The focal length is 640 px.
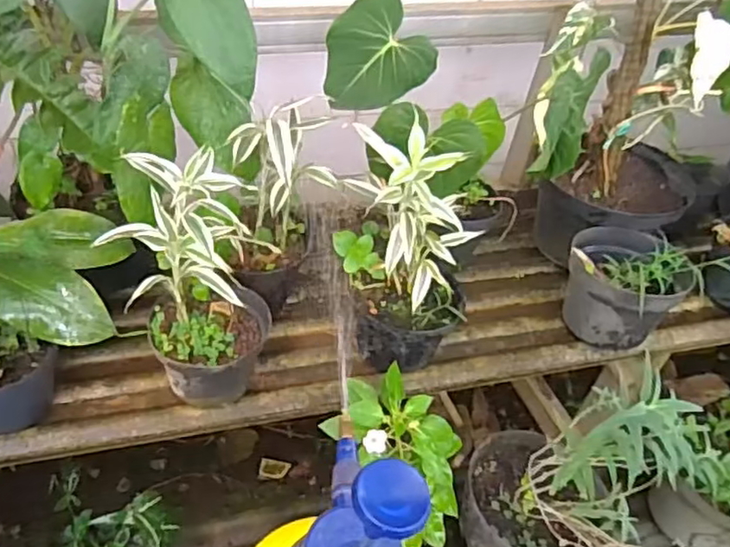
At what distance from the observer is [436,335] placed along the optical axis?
98.0cm

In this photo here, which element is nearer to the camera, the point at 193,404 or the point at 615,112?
the point at 193,404

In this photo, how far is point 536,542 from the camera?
1028 mm

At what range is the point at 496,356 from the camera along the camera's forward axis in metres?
1.126

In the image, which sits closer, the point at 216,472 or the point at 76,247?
the point at 76,247

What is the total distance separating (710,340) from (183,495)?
127.9cm

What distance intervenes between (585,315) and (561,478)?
303 mm

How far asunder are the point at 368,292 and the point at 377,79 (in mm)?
340

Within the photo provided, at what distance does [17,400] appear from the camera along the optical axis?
32.82 inches

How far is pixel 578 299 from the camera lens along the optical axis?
1128mm

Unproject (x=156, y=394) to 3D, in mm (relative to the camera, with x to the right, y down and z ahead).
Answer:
(-325, 188, 965)

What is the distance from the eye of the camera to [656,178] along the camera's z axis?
133.1 cm

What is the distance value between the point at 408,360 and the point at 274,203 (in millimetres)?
332

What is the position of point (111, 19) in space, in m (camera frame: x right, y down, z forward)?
(-0.366, -0.367, 0.886)

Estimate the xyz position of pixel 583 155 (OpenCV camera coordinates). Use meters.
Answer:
(0.413, -0.226, 1.291)

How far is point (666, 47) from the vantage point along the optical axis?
4.242 feet

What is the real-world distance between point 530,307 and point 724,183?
584 mm

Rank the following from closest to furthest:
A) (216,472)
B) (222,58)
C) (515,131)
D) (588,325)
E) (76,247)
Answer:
1. (222,58)
2. (76,247)
3. (588,325)
4. (515,131)
5. (216,472)

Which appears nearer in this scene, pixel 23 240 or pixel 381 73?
pixel 23 240

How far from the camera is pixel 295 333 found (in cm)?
107.8

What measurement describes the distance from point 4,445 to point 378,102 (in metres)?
0.762

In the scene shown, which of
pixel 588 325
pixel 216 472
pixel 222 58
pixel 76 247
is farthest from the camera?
pixel 216 472

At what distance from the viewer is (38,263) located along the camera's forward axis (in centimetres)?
80.1
